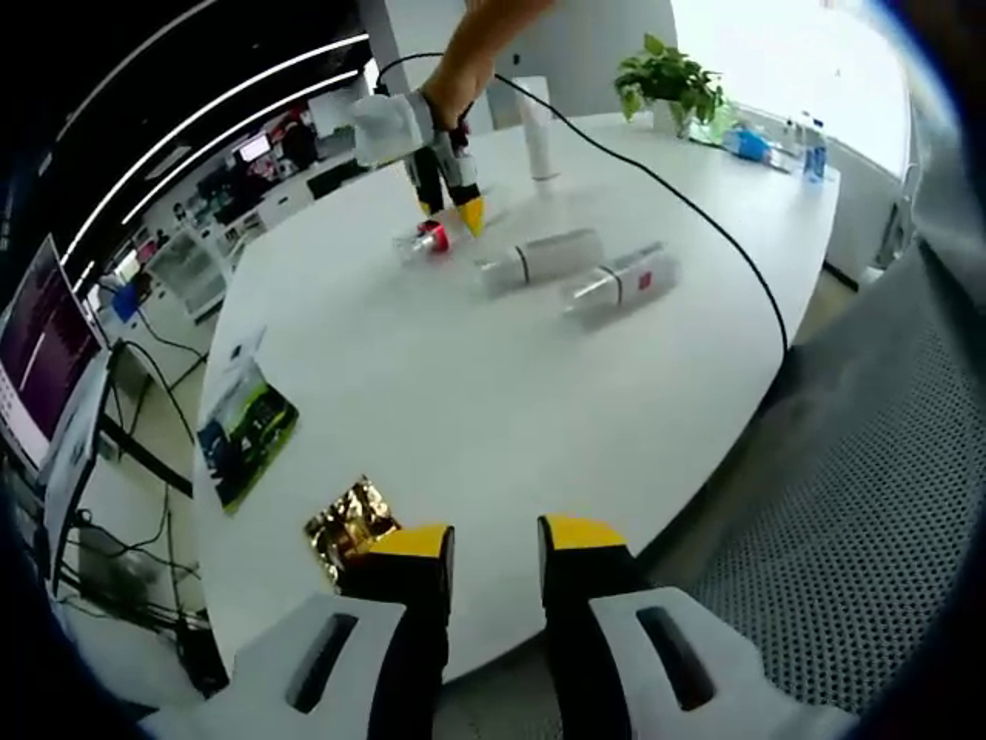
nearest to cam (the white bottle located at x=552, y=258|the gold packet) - The gold packet
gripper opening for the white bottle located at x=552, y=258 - 38 millimetres
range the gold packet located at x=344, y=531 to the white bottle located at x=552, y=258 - 267 millimetres
